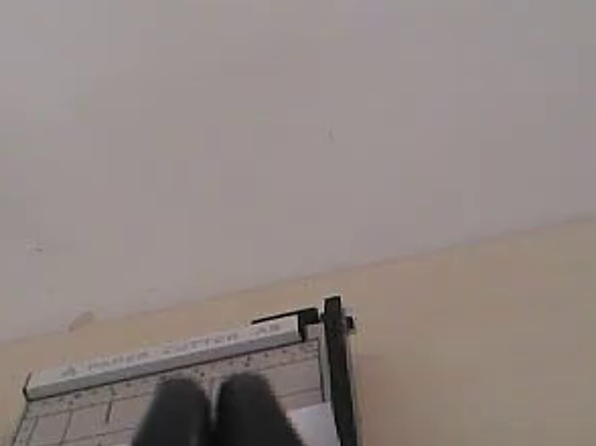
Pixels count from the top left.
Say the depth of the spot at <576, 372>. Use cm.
53.9

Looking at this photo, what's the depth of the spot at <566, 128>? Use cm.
66.6

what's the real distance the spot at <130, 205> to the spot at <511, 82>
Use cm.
26.9

